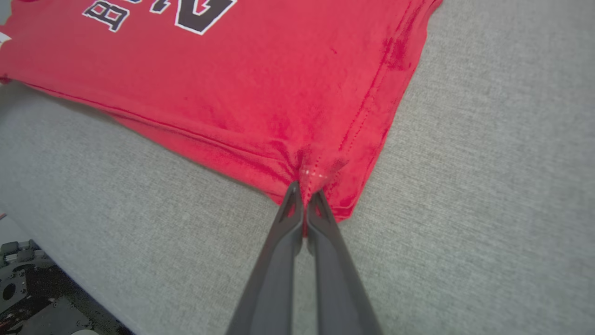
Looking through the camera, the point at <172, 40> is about 17.2 centimeters away.
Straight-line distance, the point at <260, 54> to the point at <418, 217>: 13.9 centimeters.
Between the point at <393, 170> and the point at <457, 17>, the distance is 12.3 centimeters.
